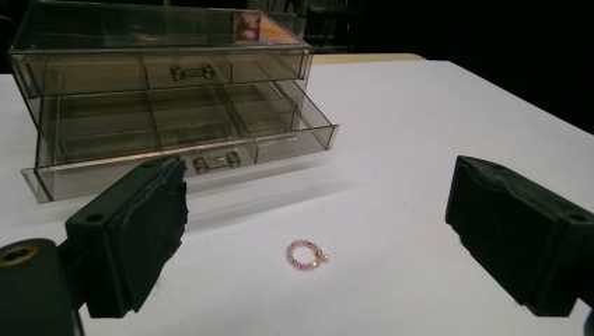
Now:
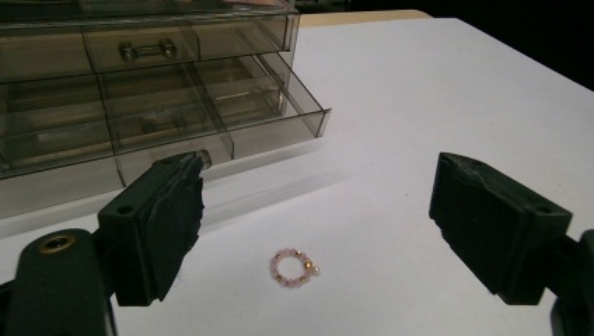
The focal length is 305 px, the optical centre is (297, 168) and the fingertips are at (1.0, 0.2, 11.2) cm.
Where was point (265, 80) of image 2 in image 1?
[282, 103]
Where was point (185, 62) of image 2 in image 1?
[217, 84]
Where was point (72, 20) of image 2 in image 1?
[129, 47]
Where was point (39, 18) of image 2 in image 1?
[102, 46]
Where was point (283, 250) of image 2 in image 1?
[297, 240]
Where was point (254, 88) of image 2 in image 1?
[272, 109]
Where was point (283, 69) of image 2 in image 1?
[298, 93]
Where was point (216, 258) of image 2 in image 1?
[239, 244]
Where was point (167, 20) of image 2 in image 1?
[207, 50]
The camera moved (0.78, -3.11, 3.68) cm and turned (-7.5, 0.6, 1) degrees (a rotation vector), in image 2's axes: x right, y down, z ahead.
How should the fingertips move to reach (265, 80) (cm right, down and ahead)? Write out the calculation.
In image 1: (282, 103)
Lens distortion: small
With the camera's turn undone = (282, 103) rotated by (7.5, -0.6, -1) degrees = (277, 60)
Disparity in y = 60 - 80 = -20 px
Pixels from centre = 60 - 168 = -108 px
Depth = (focal length * move down - pixels from centre * move ahead) / disparity = (305 * (-3.11) - (-108) * 3.68) / (-20) = (-948.55 - (-397.44)) / (-20) = -551.11 / (-20) = 27.6 cm
Right of the camera = (x - centre x) * depth / focal length = (265 - 297) * 27.6 / 305 = -2.9 cm
Down from the camera = (y - centre y) * depth / focal length = (80 - 168) * 27.6 / 305 = -8.0 cm
From the fingertips = (right, down, depth) - fingertips = (-2.9, -8.0, 27.6) - (1.0, 0.2, 11.2) = (-3.9, -8.2, 16.4) cm
Is that point where the fingertips would close? no
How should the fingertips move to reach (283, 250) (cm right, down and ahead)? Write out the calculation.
In image 1: (297, 240)
Lens distortion: small
With the camera's turn undone = (297, 240) rotated by (7.5, -0.6, -1) degrees = (295, 199)
Disparity in y = 199 - 250 = -51 px
Pixels from centre = 199 - 168 = 31 px
Depth = (focal length * move down - pixels from centre * move ahead) / disparity = (305 * (-3.11) - 31 * 3.68) / (-51) = (-948.55 - 114.08) / (-51) = -1062.63 / (-51) = 20.8 cm
Right of the camera = (x - centre x) * depth / focal length = (283 - 297) * 20.8 / 305 = -1.0 cm
Down from the camera = (y - centre y) * depth / focal length = (250 - 168) * 20.8 / 305 = 5.6 cm
From the fingertips = (right, down, depth) - fingertips = (-1.0, 5.6, 20.8) - (1.0, 0.2, 11.2) = (-2.0, 5.4, 9.6) cm
Is that point where the fingertips would close? no
